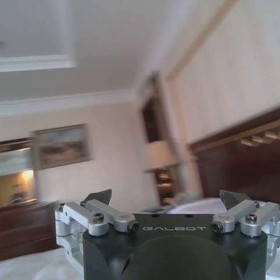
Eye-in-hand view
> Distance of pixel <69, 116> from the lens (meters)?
3.65
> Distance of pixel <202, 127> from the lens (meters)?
1.98
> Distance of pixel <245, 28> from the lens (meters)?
1.31
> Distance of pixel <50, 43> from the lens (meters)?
2.51
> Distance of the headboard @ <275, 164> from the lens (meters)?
1.21
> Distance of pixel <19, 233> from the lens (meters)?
2.82
